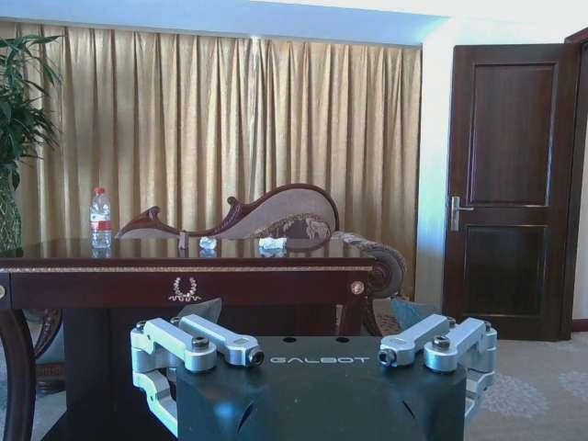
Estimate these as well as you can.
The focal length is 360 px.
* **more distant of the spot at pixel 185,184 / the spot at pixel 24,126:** The spot at pixel 185,184.
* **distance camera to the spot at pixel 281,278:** 4 feet.
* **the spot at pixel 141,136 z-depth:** 10 feet.
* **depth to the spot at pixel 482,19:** 8 feet.
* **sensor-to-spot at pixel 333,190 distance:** 11 feet.
